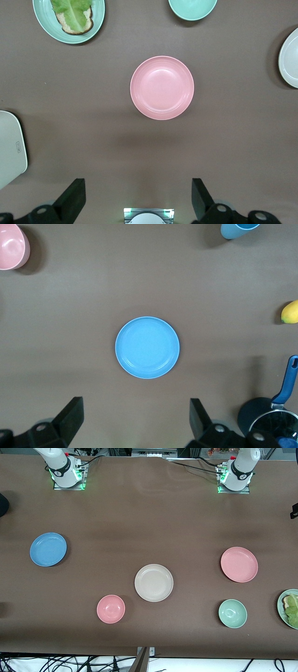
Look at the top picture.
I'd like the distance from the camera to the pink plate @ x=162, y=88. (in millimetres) 579 millimetres
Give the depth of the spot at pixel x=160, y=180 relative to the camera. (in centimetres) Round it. 66 centimetres
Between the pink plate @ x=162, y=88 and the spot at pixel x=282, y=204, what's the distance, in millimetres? 642 millimetres
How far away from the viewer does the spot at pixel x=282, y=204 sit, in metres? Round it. 0.69 metres
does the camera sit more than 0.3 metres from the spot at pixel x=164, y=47 Yes
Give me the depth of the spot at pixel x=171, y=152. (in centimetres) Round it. 63 centimetres
